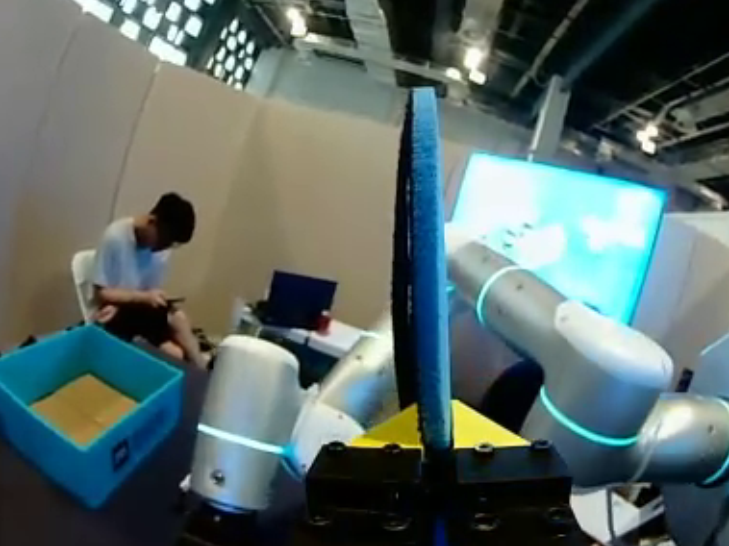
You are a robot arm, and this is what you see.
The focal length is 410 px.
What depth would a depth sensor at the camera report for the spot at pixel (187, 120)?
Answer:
2.40 metres
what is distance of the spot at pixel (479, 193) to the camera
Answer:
2.03 metres
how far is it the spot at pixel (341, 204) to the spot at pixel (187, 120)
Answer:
1.21 metres
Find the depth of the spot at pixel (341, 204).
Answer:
2.55 metres
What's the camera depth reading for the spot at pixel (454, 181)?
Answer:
2.30 metres
